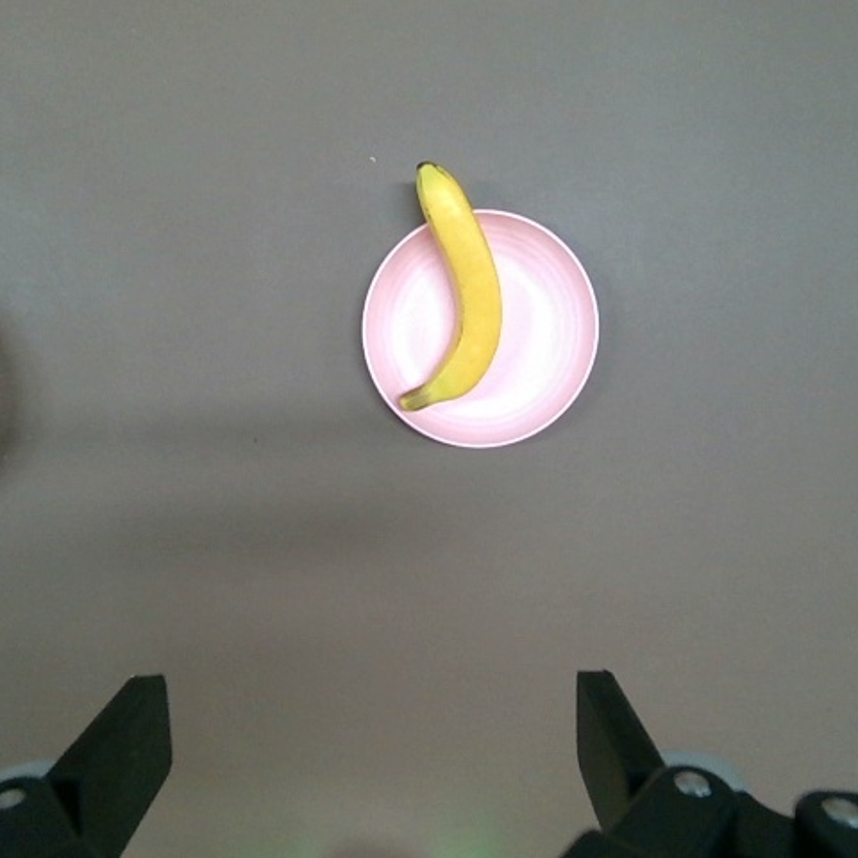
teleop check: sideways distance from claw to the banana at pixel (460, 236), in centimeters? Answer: 4.6 centimeters right
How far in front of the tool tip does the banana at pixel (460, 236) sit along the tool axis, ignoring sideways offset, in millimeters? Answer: 385 millimeters
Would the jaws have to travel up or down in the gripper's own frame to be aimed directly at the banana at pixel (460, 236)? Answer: up
